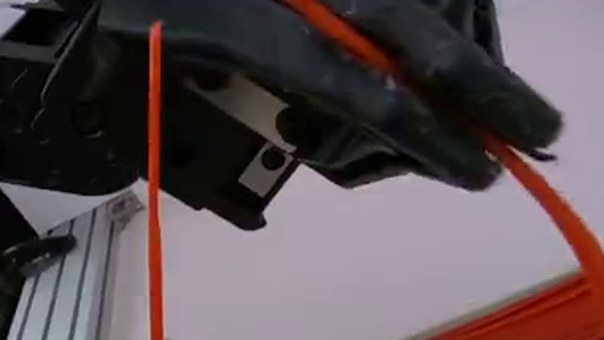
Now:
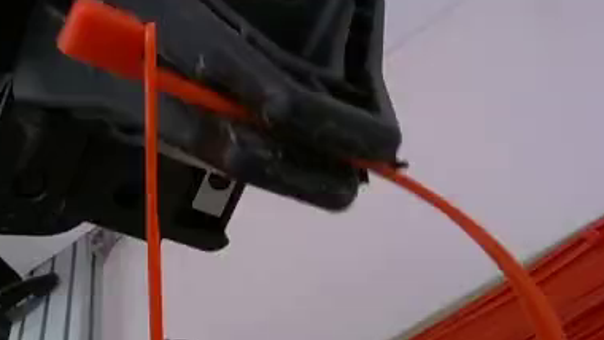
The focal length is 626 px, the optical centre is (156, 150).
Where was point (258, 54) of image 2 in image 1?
moved
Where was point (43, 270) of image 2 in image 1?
[61, 231]
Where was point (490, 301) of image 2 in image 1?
[506, 316]
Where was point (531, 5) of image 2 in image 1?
[586, 27]
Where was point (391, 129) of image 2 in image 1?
moved
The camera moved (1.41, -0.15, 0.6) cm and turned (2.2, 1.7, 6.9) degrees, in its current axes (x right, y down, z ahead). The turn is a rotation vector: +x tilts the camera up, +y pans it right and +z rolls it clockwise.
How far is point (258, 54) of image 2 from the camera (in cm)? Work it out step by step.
Match in image 1: it moved, so can't triangulate
Depth ≈ 7.1 cm
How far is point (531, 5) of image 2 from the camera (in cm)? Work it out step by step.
Match in image 1: (586, 27)
Lens distortion: too large to triangulate
Depth ≈ 67.9 cm
